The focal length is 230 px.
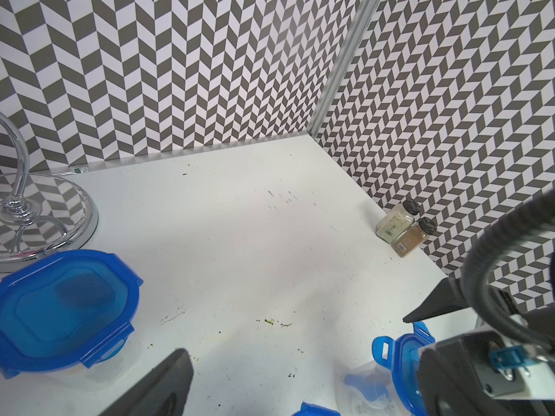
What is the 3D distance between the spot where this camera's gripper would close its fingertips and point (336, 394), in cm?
32.5

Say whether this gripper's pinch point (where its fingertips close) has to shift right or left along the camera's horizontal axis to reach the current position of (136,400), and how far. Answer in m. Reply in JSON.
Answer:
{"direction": "left", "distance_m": 0.046}

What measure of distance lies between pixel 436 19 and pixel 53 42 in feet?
2.320

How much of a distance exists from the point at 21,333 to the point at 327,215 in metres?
0.513

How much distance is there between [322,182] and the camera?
25.95 inches

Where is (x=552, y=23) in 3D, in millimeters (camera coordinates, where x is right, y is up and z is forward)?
(504, 320, 411)

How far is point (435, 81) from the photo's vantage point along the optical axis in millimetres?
559

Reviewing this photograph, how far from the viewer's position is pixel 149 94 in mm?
444

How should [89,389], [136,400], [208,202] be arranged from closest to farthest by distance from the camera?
[136,400]
[89,389]
[208,202]

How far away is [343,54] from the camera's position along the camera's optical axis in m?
0.689

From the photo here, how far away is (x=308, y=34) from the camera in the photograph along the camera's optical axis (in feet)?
1.894

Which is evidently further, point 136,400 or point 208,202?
point 208,202

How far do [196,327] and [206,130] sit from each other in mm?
405

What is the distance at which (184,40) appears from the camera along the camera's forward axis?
426 mm

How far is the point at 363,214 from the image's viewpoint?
0.636m

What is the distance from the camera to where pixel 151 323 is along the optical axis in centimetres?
31.5

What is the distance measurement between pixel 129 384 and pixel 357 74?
31.83 inches

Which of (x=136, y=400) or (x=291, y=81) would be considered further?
(x=291, y=81)

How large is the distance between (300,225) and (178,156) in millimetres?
296

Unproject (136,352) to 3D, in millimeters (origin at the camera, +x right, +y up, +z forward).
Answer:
(-172, -168, 290)

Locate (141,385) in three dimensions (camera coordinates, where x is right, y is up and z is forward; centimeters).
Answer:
(-4.0, -5.0, 7.0)

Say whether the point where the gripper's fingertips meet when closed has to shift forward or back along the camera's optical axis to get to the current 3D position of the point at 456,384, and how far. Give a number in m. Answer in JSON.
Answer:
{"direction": "back", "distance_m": 0.028}

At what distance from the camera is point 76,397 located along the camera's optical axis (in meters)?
0.252

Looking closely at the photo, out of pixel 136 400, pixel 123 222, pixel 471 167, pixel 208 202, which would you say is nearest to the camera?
pixel 136 400

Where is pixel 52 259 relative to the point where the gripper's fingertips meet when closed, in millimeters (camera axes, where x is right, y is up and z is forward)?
(-186, 17, 106)

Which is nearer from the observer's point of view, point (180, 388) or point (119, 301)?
point (180, 388)

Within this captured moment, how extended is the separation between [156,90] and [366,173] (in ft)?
1.952
